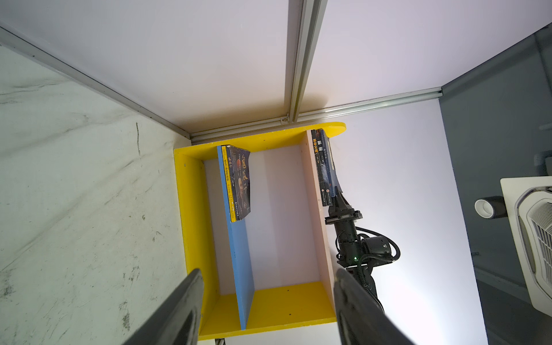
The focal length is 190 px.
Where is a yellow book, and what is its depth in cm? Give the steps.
Location: (225, 156)
Opposite edges: (223, 146), (234, 221)
Span in pixels = sqrt((234 - 223)^2 + (221 - 146)^2) = 76 px
Actual span ≈ 20.7 cm
Depth = focal length * actual span / span in pixels = 190 * 20.7 / 76 = 51.8 cm
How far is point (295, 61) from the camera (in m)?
0.40
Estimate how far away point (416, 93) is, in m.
0.72
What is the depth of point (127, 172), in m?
0.39
